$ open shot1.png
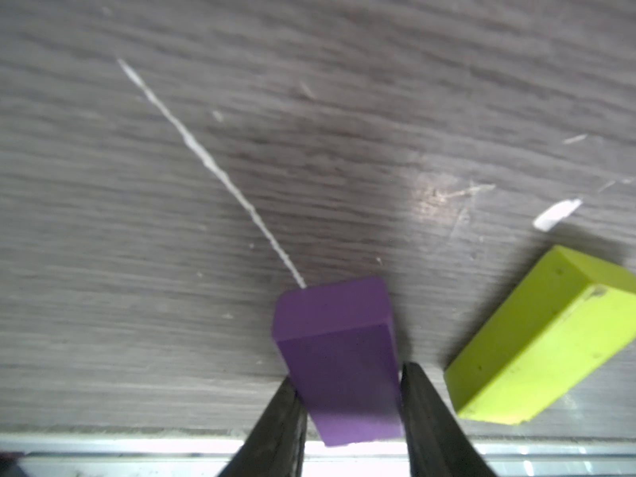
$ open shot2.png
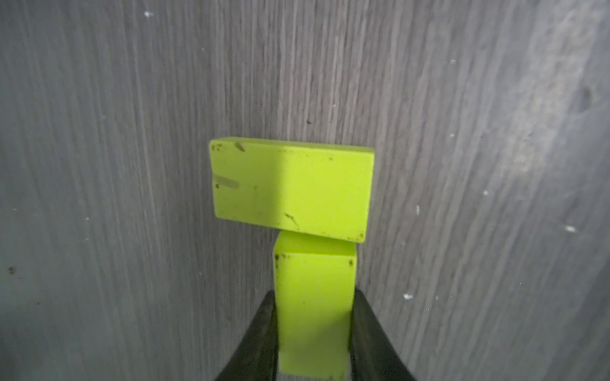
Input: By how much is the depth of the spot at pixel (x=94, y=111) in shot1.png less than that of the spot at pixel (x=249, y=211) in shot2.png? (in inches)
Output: 1.2 inches
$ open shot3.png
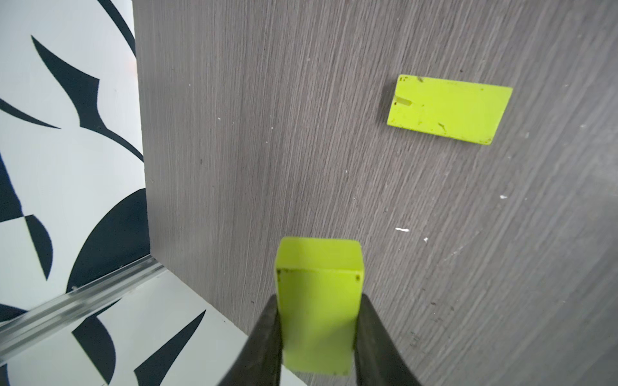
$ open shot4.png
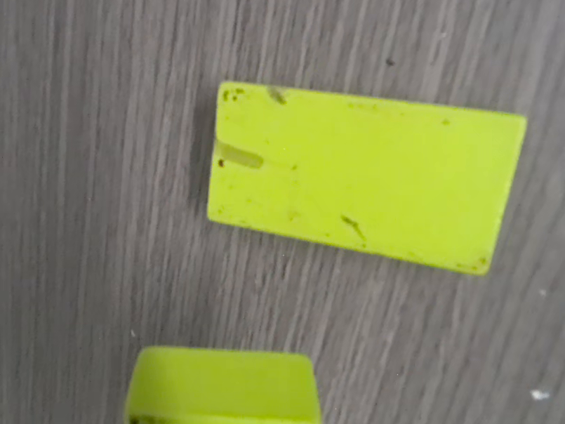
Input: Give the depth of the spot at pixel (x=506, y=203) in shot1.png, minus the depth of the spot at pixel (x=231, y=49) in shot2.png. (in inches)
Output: -0.9 inches
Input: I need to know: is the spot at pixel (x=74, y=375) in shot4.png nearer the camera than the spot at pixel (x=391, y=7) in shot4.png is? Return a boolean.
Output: false
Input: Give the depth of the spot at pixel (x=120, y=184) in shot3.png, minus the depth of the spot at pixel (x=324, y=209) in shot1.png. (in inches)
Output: 11.6 inches
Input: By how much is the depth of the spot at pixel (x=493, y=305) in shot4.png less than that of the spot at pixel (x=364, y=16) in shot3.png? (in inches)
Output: 1.4 inches
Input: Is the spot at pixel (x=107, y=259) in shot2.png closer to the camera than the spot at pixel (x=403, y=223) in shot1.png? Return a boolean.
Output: false
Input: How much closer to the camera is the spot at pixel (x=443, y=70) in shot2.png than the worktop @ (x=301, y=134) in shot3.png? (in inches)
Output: 5.1 inches
